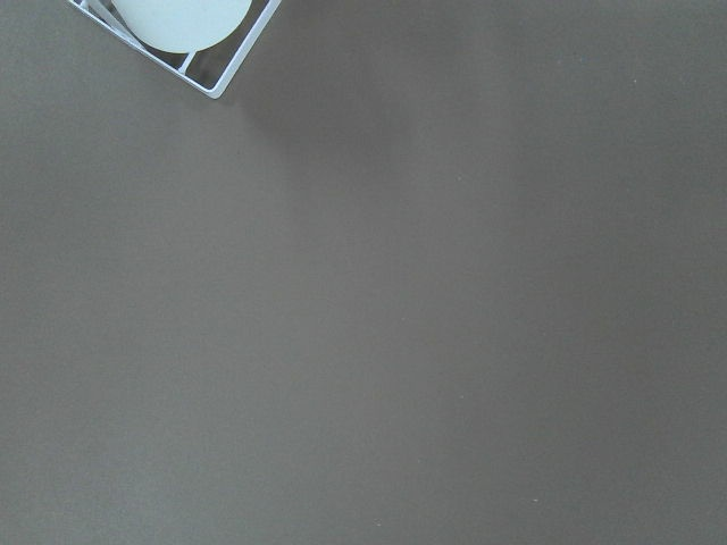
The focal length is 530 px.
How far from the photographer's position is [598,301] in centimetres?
37.3

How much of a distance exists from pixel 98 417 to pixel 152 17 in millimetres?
265

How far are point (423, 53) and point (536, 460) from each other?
0.978 ft

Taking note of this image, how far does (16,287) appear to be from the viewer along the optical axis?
371 mm

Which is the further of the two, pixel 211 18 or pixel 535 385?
pixel 535 385

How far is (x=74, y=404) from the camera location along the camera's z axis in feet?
1.218

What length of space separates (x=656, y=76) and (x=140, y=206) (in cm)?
37.5

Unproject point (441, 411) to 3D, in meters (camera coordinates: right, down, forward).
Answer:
(0.055, 0.096, 0.373)

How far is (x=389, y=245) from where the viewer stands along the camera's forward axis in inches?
14.65

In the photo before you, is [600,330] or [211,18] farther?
[600,330]

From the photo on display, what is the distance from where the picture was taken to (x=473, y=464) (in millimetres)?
374

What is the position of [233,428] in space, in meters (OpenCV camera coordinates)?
(-0.092, 0.108, 0.372)

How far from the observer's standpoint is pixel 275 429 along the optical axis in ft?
1.222

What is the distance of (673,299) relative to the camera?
37.4 cm

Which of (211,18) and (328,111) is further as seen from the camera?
(328,111)

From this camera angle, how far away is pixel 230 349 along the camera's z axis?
1.220 ft

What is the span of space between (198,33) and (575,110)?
10.01 inches

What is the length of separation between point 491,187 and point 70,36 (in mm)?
314

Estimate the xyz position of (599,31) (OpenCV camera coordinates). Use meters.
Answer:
(0.166, -0.173, 0.372)

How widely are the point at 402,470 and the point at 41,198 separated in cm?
31.8

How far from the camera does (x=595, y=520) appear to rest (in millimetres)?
375
